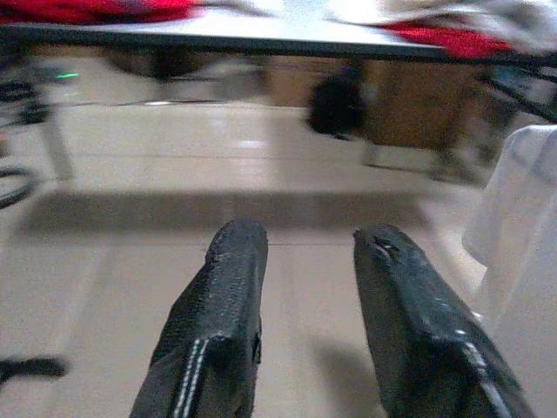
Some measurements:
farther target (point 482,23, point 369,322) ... point 482,23
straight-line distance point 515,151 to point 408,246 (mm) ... 397
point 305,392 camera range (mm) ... 813
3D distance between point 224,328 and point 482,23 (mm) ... 728
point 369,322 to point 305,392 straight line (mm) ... 834
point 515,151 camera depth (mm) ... 392
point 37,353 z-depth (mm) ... 843
